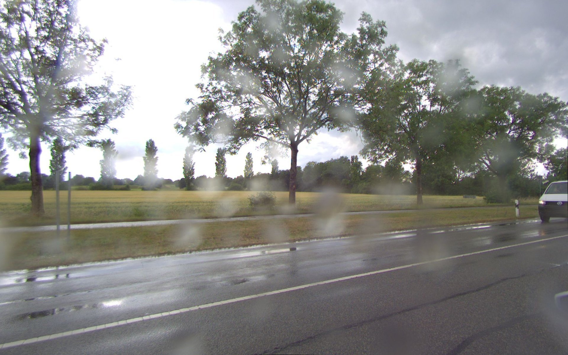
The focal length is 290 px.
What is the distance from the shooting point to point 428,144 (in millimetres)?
21862

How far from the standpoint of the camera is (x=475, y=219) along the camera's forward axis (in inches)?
533

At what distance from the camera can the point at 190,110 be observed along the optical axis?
1478cm

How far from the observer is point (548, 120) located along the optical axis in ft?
89.8

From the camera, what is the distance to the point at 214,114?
13.8m

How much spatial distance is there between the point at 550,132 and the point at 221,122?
31.0 meters

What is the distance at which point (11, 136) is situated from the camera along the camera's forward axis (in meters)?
13.8

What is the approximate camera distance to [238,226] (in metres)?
11.0

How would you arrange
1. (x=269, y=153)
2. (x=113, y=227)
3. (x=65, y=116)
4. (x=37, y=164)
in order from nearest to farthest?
(x=113, y=227) < (x=65, y=116) < (x=37, y=164) < (x=269, y=153)

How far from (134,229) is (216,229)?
8.95 ft

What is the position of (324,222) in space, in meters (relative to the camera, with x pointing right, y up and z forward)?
(1.61, -1.75, 12.33)

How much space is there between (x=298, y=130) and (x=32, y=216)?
14465 mm

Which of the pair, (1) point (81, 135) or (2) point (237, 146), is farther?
(2) point (237, 146)

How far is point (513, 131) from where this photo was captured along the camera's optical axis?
3103 cm

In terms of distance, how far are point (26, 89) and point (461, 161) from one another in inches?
1121

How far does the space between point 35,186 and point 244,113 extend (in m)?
10.4

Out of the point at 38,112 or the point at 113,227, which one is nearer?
the point at 113,227

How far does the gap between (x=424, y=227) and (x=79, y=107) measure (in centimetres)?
1758

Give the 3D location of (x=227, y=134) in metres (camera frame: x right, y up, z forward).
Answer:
(-3.49, 2.58, 17.20)

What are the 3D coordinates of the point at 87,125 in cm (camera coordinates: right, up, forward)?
(-1093, 283, 1599)

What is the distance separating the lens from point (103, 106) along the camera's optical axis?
14.0 metres

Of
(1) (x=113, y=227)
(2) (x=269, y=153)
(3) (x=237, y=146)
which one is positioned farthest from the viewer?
(2) (x=269, y=153)

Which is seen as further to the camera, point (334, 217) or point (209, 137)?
point (209, 137)
